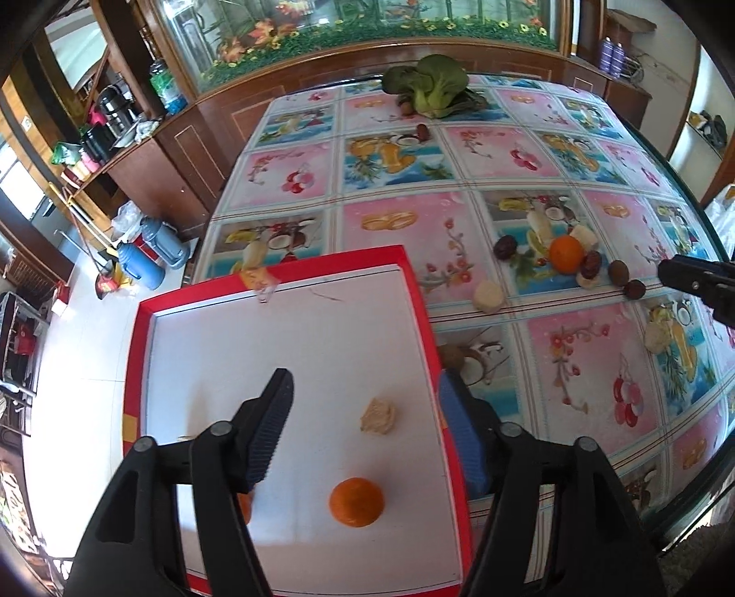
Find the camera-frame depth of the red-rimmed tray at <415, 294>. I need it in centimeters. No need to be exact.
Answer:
It's 20 cm away.
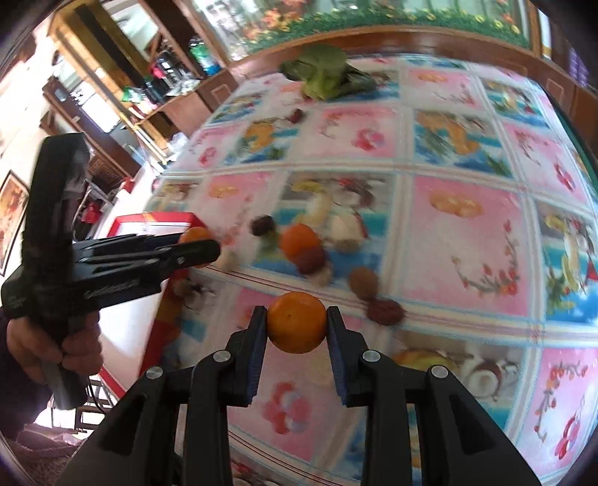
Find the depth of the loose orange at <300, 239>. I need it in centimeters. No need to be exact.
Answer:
It's 19 cm away.
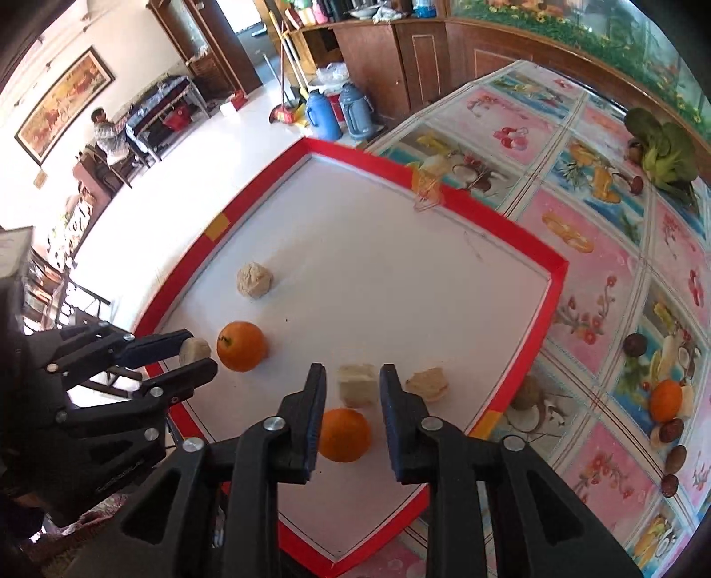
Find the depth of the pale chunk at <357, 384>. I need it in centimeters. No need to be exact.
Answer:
It's 15 cm away.
